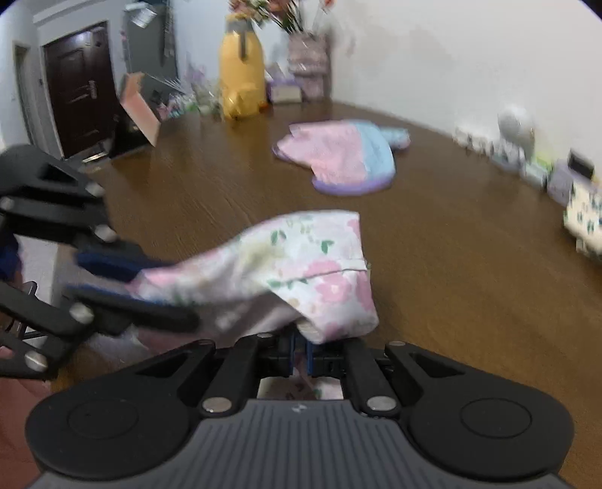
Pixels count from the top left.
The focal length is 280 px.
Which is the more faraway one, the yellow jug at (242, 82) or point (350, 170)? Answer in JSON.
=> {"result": "yellow jug at (242, 82)"}
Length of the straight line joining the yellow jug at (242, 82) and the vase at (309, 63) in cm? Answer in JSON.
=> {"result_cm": 23.4}
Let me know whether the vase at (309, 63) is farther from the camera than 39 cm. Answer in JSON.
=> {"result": true}
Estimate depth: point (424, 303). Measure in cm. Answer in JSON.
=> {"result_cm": 20.4}
